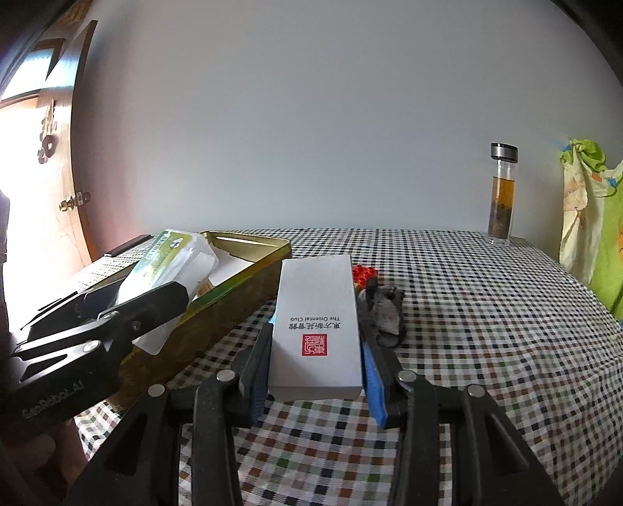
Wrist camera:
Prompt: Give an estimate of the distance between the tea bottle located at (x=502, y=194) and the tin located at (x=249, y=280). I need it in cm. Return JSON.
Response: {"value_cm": 49.5}

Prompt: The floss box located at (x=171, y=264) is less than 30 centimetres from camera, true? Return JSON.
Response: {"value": true}

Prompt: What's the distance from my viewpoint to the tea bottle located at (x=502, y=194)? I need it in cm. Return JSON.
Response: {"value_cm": 36.0}

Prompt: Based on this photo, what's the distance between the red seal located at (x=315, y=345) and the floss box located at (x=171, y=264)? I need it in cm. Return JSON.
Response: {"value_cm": 9.0}

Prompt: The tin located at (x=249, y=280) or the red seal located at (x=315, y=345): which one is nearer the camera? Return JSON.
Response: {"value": "red seal"}

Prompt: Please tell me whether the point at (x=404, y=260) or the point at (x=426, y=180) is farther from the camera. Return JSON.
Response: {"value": "point at (x=426, y=180)"}

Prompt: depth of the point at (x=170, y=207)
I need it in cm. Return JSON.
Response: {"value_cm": 61.4}

